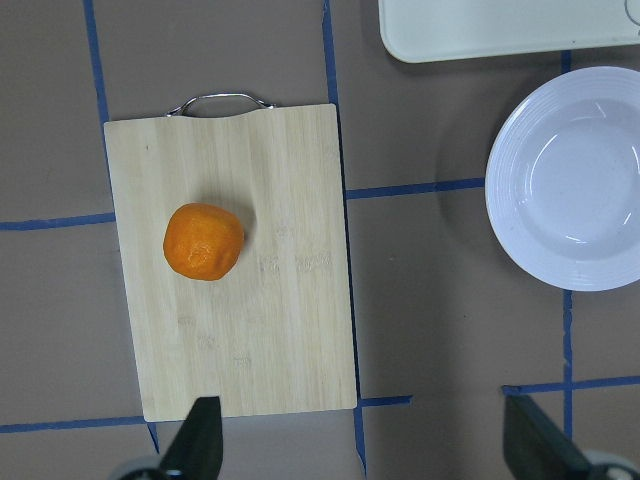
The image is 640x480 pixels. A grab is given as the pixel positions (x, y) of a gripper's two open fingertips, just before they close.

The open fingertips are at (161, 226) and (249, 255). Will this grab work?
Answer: Yes

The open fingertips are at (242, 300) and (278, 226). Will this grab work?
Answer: No

